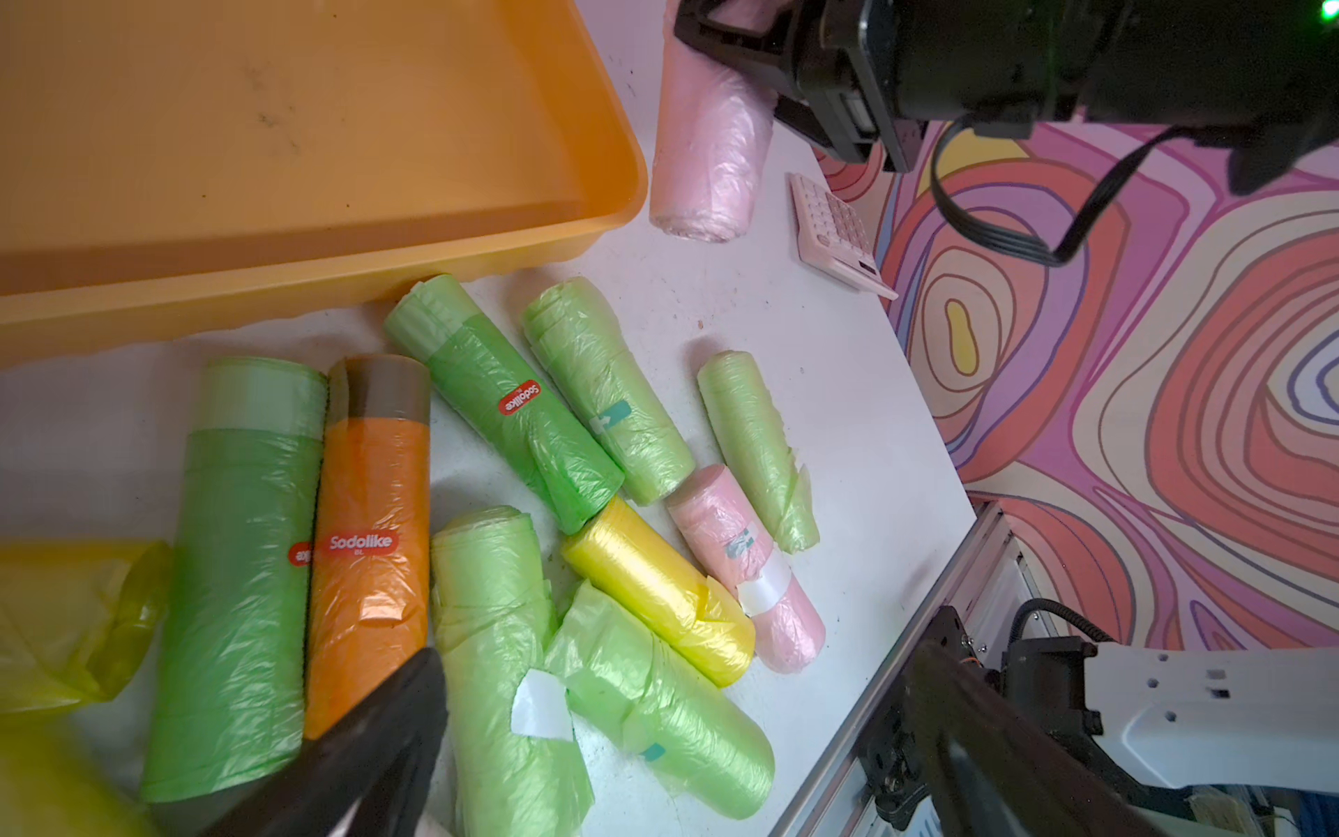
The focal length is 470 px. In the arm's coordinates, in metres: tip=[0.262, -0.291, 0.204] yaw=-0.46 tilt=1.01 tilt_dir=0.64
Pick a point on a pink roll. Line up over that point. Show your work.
Pink roll: at (713, 132)
Where the gripper would land: (479, 645)
Gap right in the picture ≈ 0.037 m
Gap up in the picture ≈ 0.191 m
Picture right, in the arm's axes = (cos(yaw), sin(yaw)) = (cos(-0.46), sin(-0.46)) = (0.896, -0.444)
Picture up, in the arm's axes = (-sin(yaw), cos(yaw)) = (0.444, 0.896)
Move = gap right × picture right + gap up × picture up = 0.037 × (0.896, -0.444) + 0.191 × (0.444, 0.896) = (0.118, 0.155) m
Target = tip + move = (0.262, -0.291) + (0.118, 0.155) = (0.380, -0.136) m
Distance to move = √(0.118² + 0.155²) = 0.195 m
Already lined up (within 0.02 m)? 0.195 ≥ 0.02, so no
